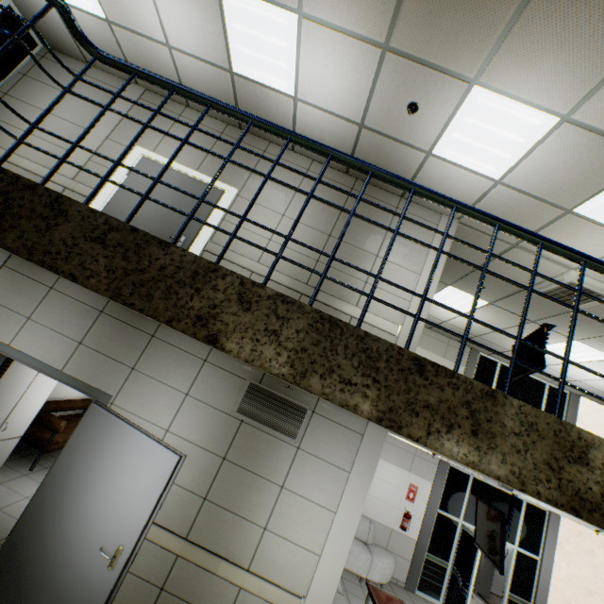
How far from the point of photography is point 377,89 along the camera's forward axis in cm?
365

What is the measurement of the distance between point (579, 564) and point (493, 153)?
36.9ft

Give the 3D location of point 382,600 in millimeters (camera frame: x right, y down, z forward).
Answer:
(1494, 5529, 5590)

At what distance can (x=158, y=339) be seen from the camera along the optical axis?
419 cm

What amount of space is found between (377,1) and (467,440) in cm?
385

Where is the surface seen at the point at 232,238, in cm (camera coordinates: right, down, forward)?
(-35, -32, 152)

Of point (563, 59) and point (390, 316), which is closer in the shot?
point (563, 59)

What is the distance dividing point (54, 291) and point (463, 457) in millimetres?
5239

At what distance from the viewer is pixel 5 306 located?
418cm

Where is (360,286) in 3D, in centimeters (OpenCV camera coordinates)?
(90, -24, 461)

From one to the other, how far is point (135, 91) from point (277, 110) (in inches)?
110

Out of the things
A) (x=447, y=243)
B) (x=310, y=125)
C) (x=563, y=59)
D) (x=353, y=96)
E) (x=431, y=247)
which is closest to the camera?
(x=431, y=247)

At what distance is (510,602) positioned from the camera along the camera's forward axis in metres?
7.90

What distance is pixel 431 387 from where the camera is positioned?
3.72ft

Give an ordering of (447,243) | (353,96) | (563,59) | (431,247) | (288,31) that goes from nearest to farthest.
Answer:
(431,247) < (563,59) < (288,31) < (353,96) < (447,243)

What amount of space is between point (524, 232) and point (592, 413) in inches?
455

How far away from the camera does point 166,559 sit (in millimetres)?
3514

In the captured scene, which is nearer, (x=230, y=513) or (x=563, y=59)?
(x=563, y=59)

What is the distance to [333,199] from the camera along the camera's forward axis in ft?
16.4

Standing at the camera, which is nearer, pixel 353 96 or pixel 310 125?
pixel 353 96

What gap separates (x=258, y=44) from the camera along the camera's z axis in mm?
3777

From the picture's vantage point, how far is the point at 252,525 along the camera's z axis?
3.66m

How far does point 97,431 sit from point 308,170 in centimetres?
483
